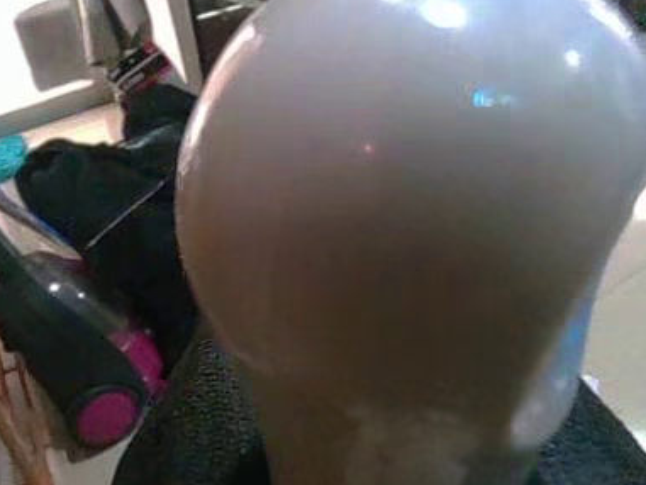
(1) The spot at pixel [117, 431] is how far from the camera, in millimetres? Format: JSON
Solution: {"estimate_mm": 981}
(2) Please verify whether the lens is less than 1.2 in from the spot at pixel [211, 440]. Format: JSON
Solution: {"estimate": false}
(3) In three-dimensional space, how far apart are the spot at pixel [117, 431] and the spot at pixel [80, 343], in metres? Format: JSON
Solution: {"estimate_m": 0.150}
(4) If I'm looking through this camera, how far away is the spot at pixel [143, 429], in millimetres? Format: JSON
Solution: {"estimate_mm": 69}
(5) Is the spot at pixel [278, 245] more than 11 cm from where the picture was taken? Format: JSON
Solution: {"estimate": false}
